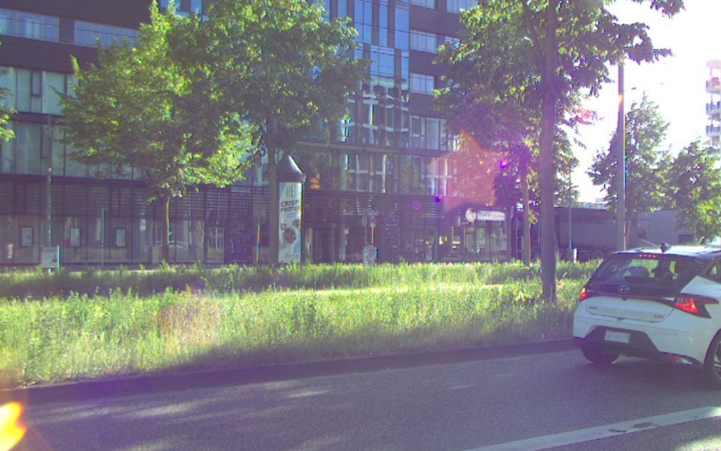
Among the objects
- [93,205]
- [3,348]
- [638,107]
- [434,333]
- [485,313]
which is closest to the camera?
[3,348]

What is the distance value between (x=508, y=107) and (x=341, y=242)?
28782 millimetres

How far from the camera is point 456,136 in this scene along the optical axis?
27.9 metres

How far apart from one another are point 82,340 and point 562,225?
138 ft

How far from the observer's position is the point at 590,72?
10838 mm

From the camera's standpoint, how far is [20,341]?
654 cm

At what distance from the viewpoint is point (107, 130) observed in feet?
99.1

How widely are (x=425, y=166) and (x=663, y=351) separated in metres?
52.9

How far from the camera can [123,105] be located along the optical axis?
30533 mm

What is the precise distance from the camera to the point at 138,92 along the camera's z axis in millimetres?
28603

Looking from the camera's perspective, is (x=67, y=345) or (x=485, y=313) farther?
(x=485, y=313)

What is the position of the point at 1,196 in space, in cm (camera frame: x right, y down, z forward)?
(-2026, -158, 3961)

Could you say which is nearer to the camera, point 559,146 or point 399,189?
point 559,146

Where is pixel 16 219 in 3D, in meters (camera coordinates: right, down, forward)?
(-19.65, -0.34, 40.18)

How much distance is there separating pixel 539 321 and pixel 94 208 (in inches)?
1477

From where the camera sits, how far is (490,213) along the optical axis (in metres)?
56.7

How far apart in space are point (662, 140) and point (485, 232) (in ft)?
54.0

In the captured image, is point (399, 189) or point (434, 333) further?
point (399, 189)

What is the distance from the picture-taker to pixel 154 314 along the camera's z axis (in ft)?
27.5

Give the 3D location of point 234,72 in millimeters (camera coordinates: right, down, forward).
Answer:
(-3614, -4221, 20110)

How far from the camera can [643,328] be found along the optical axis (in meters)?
7.26

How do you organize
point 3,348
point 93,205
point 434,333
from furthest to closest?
1. point 93,205
2. point 434,333
3. point 3,348

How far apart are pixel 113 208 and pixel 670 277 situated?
1568 inches
